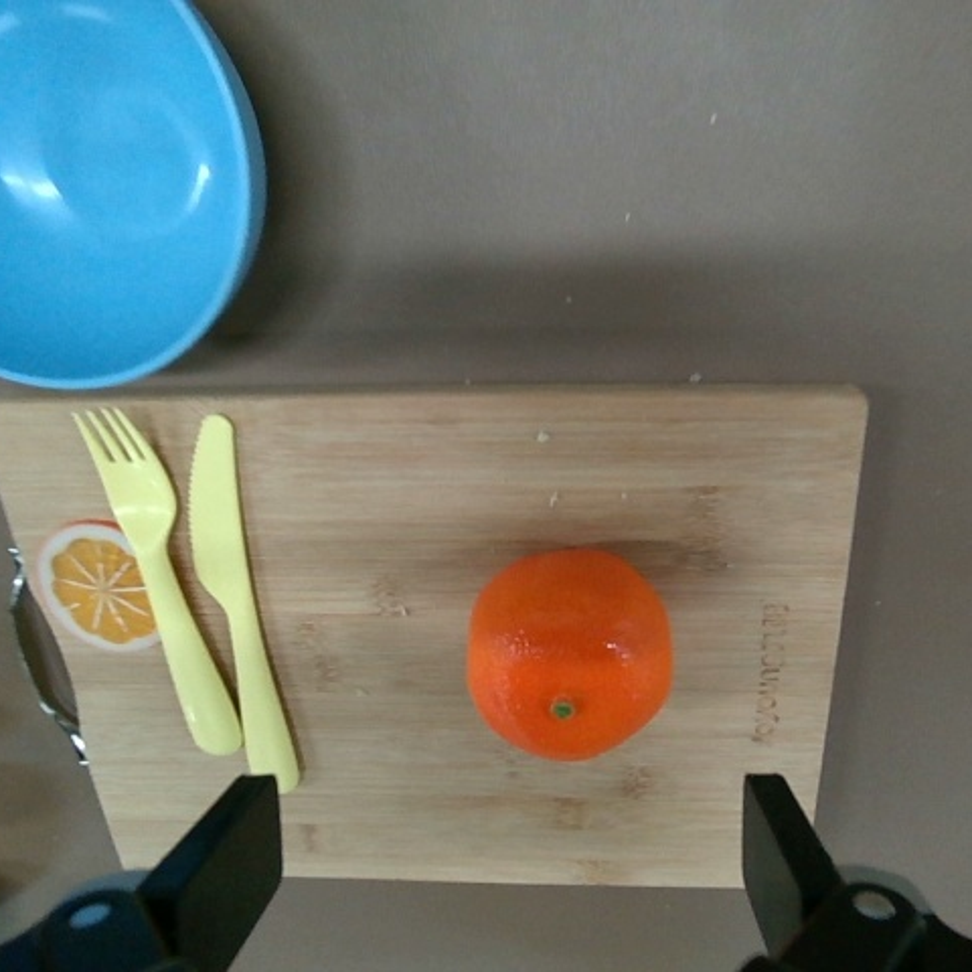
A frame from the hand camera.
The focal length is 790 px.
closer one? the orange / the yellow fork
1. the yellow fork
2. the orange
2

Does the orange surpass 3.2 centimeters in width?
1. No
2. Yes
2

